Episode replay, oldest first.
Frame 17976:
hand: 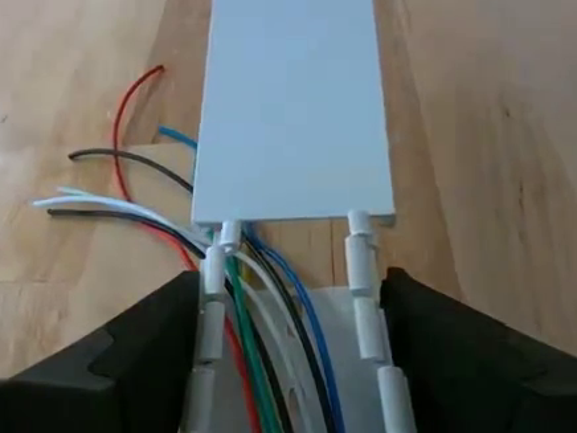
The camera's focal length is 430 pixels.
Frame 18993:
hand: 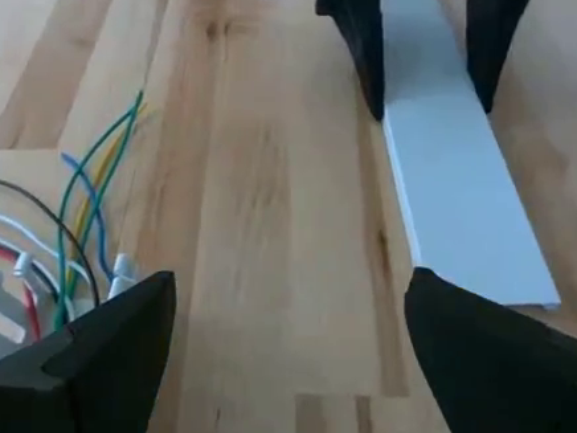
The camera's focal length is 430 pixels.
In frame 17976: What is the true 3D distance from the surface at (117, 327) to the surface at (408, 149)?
distance from the surface at (117, 327) to the surface at (408, 149) is roughly 13.3 centimeters

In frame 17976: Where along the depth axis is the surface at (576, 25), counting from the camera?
The range from the camera to the surface at (576, 25) is 20.0 centimeters.

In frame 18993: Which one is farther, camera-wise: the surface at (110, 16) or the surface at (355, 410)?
Out of the surface at (110, 16) and the surface at (355, 410), the one further from the camera is the surface at (110, 16).

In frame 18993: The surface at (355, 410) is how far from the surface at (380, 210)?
The actual distance between the surface at (380, 210) and the surface at (355, 410) is close to 9.1 centimeters.

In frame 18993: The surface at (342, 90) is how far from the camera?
From the lens, the surface at (342, 90) is about 25.3 centimeters away.

